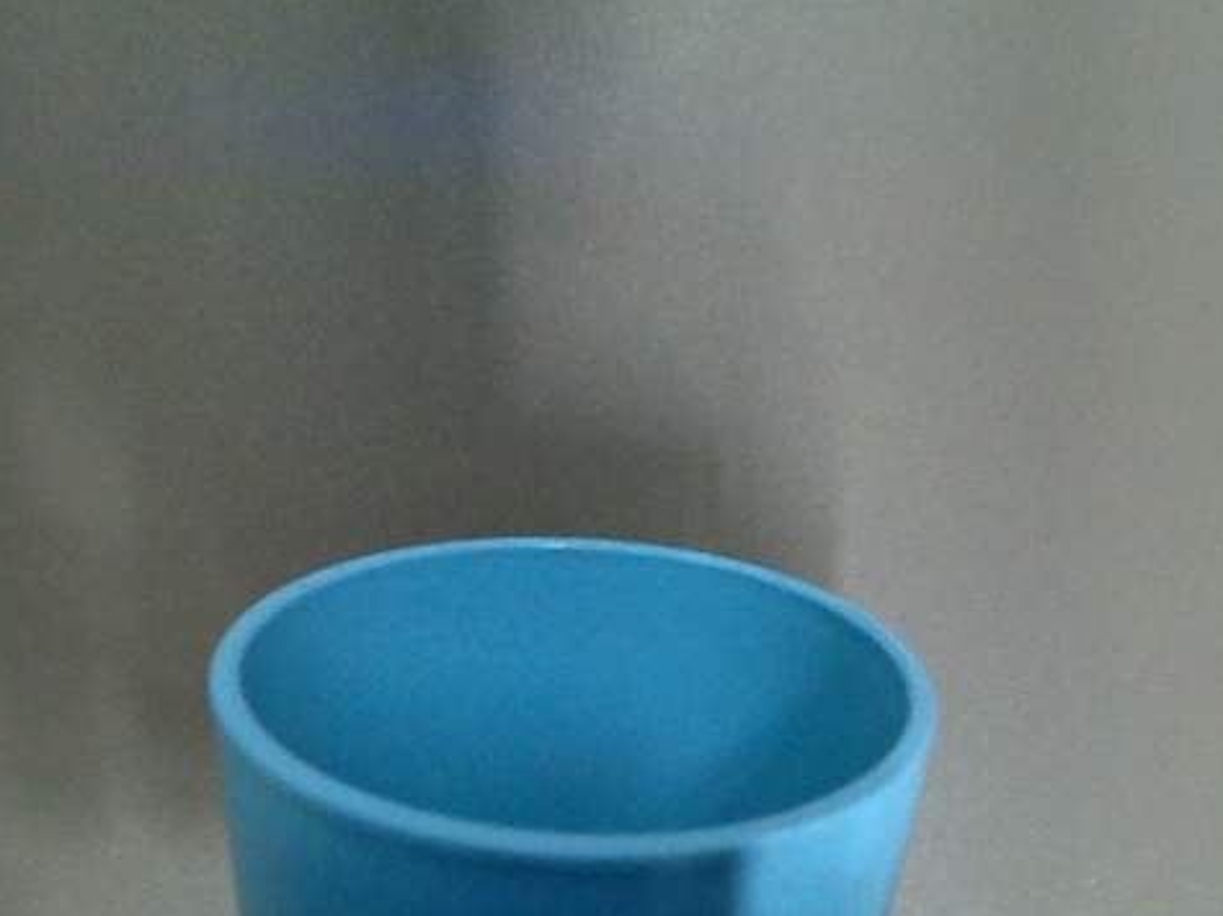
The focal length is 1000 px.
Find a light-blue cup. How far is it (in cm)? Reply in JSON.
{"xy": [571, 801], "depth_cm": 14.9}
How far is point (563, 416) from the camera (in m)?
0.166
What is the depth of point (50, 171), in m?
0.151
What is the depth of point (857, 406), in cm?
17.1
